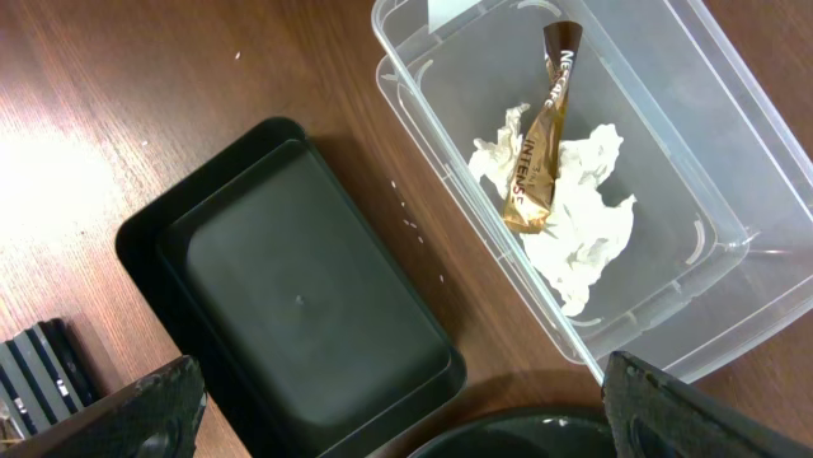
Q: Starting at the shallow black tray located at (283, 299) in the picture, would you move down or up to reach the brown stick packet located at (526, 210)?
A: Up.
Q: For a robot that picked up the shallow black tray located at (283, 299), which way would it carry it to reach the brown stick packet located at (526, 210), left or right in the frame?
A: Right.
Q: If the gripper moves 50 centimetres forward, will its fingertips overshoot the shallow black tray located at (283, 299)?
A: Yes.
